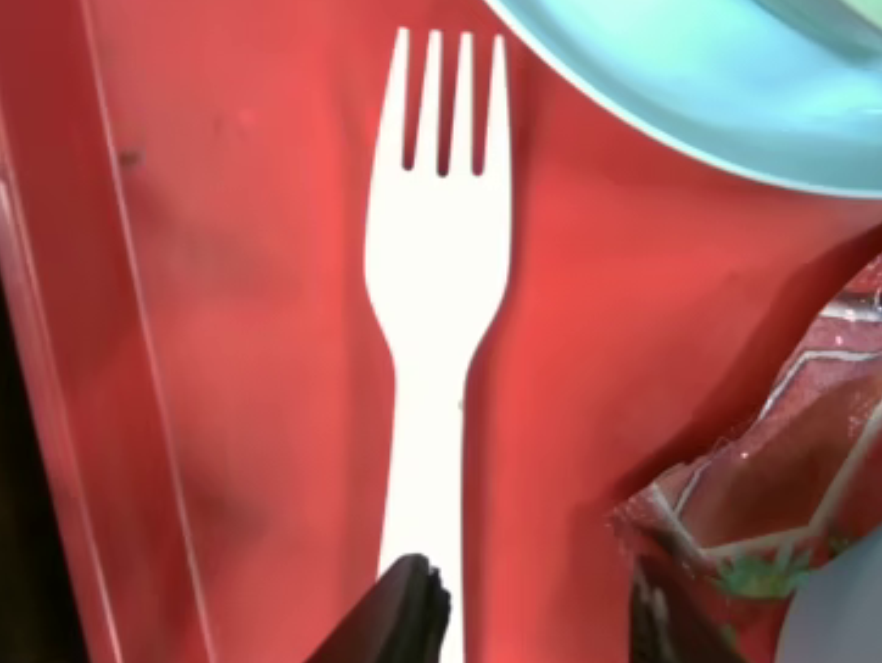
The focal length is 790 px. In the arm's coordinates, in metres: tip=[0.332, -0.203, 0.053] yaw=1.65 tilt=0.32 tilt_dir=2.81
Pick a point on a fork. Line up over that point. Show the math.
Fork: at (447, 313)
Spot straight below the gripper: (491, 439)
Error right in the image ≈ -0.009 m
Error up in the image ≈ 0.025 m
Image right, in the arm's axes = (cos(yaw), sin(yaw)) = (cos(1.65), sin(1.65)) = (-0.079, 0.997)
Image up, in the arm's axes = (-sin(yaw), cos(yaw)) = (-0.997, -0.079)
Move = error right × image right + error up × image up = -0.009 × (-0.079, 0.997) + 0.025 × (-0.997, -0.079) = (-0.024, -0.011) m
New position = tip + move = (0.332, -0.203) + (-0.024, -0.011) = (0.308, -0.214) m
Length of the move = √((-0.024)² + (-0.011)²) = 0.026 m
Lined up before moving (within 0.02 m)? 0.026 ≥ 0.02, so no
